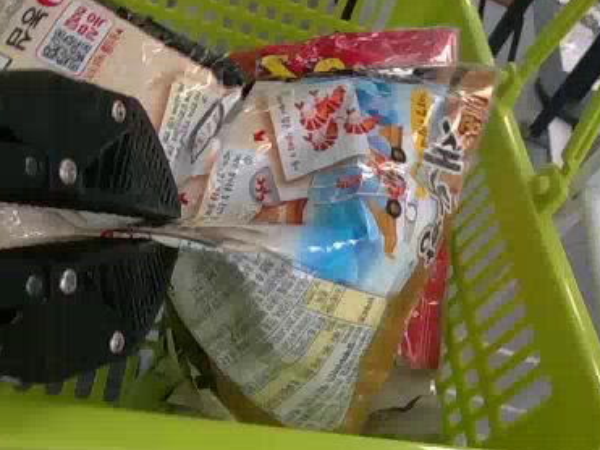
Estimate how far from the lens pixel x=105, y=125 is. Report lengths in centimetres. 15.0cm.
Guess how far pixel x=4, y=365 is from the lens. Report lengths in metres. 0.130m.
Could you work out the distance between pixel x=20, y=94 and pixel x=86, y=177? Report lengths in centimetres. 2.5cm.
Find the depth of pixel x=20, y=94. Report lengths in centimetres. 12.9cm.
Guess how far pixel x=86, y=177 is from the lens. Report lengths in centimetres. 14.9cm.
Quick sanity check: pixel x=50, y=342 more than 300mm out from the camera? No.
